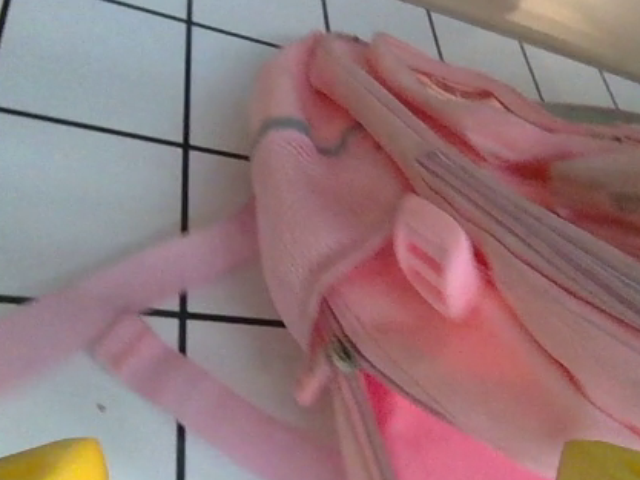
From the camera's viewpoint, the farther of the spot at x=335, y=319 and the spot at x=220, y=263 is the spot at x=220, y=263.
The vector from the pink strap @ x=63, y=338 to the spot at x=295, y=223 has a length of 107 mm.
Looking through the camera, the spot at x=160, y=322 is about 271 mm away.
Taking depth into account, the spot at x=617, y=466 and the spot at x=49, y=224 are 256 mm apart.
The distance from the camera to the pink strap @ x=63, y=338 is 251 mm.
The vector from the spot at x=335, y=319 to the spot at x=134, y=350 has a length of 91 mm.
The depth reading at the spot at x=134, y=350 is 259 mm.
